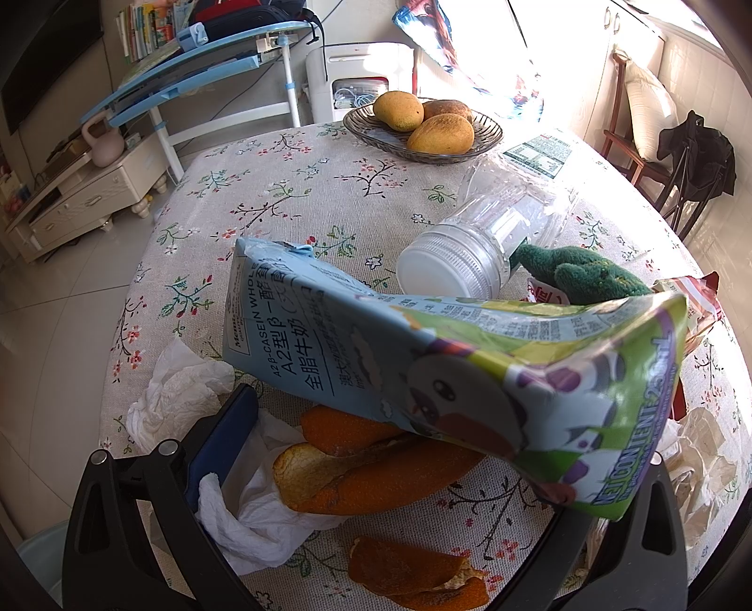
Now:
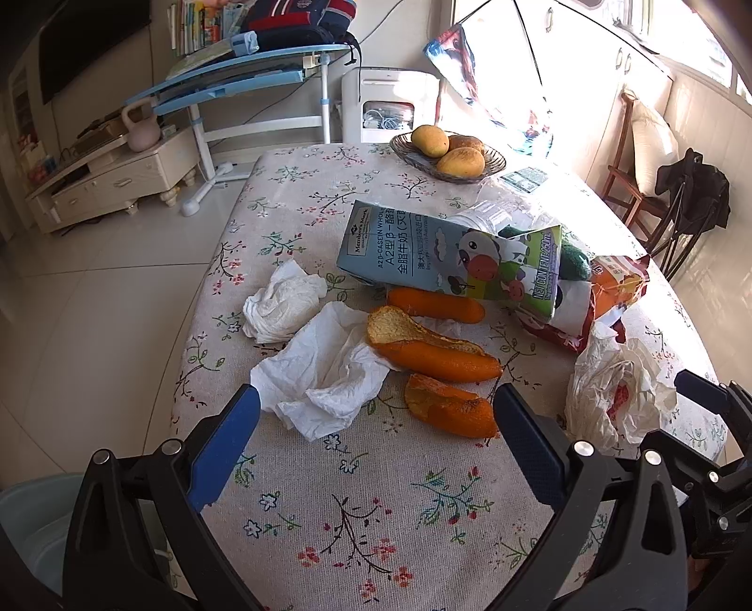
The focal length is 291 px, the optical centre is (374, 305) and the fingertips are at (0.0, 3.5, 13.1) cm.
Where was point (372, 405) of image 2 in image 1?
[306, 565]
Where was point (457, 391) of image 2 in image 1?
[424, 581]
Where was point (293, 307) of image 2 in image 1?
[182, 423]
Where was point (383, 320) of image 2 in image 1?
[294, 469]
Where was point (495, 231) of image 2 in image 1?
[504, 254]
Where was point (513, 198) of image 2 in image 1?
[519, 179]
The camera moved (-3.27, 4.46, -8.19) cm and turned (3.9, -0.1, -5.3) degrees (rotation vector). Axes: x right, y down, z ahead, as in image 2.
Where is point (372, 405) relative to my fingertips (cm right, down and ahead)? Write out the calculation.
In image 1: (306, 565)
Lens distortion: too large to triangulate
Depth by eye: about 14.7 cm
Right of the camera = (x - centre x) * depth / focal length = (372 - 374) * 14.7 / 291 = -0.1 cm
Down from the camera = (y - centre y) * depth / focal length = (405 - 305) * 14.7 / 291 = 5.1 cm
Offset = (right, down, depth) - fingertips = (-0.1, 5.1, 14.7) - (0.0, 3.5, 13.1) = (-0.1, 1.6, 1.6) cm
Between the fingers? no
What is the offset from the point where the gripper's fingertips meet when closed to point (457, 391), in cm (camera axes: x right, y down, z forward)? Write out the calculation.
In image 1: (424, 581)
Lens distortion: too large to triangulate
Depth by eye: about 13.6 cm
Right of the camera: about 4.1 cm
Down from the camera: about 4.3 cm
Offset = (right, down, depth) - fingertips = (4.1, 4.3, 13.6) - (0.0, 3.5, 13.1) = (4.1, 0.8, 0.5) cm
Between the fingers? maybe
